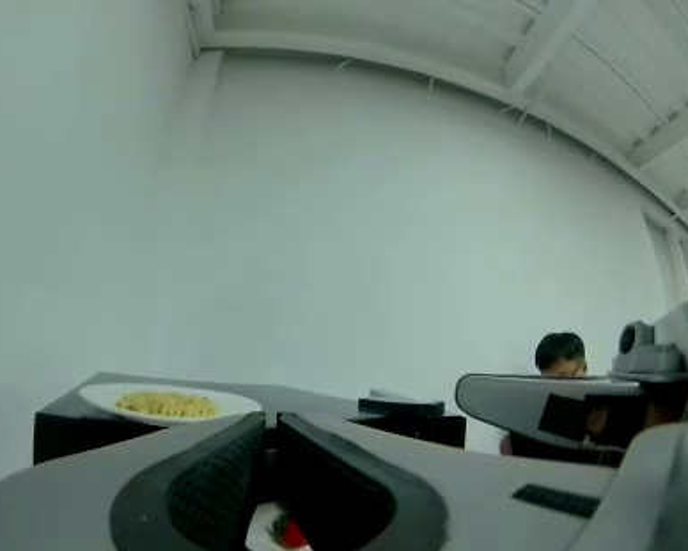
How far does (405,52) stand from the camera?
1.284 m

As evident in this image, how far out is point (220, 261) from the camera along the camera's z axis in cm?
89.4

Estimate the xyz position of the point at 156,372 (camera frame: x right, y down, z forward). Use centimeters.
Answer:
(-60.9, 33.4, 72.2)

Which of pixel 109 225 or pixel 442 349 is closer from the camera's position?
pixel 109 225

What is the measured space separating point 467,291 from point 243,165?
110.1cm

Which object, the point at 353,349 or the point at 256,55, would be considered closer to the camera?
the point at 353,349

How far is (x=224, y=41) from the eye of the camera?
1.087 meters

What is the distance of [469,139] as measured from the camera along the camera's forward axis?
58.12 inches

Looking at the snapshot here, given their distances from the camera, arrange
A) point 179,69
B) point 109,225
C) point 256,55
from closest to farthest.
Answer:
point 109,225
point 179,69
point 256,55

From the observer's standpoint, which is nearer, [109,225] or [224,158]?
[109,225]

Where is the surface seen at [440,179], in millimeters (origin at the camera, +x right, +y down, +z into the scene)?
(486, -465, 1313)

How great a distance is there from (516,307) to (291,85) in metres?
1.566

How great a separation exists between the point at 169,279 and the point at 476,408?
0.934 m

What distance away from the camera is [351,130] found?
4.044ft

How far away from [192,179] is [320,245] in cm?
57.0

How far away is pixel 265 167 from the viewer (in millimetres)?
1047

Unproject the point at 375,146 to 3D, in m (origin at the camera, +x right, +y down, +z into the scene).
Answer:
(0.165, -0.613, 1.245)

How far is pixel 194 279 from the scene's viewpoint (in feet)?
2.777

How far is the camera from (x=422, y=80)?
1519 millimetres

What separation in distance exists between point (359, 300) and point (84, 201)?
949 millimetres

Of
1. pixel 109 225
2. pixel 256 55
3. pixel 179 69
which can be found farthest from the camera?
pixel 256 55

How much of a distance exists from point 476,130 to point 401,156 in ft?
2.175

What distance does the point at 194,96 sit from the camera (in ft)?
3.260
